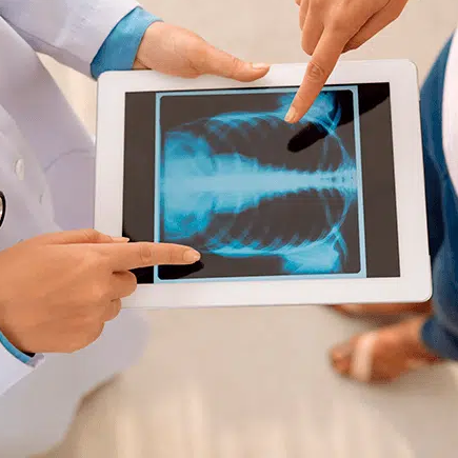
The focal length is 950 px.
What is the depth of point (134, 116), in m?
0.694
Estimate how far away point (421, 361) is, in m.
1.084
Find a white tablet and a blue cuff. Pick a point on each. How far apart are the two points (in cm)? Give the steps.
White tablet: at (269, 184), depth ≈ 68.9 cm
Blue cuff: at (122, 43), depth ≈ 74.0 cm
Offset in the image plane ≈ 15.8 cm
Depth offset = 74.0 − 68.9 = 5.1 cm
Total distance = √(offset in the image plane² + depth offset²) = √(15.8² + 5.1²) = 16.6 cm
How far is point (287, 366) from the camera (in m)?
1.096
